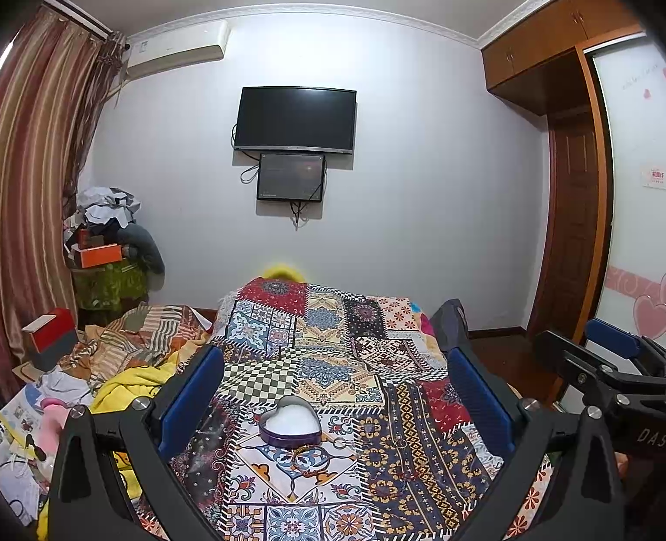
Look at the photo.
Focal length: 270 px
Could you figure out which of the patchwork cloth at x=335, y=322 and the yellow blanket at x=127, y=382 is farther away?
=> It's the patchwork cloth.
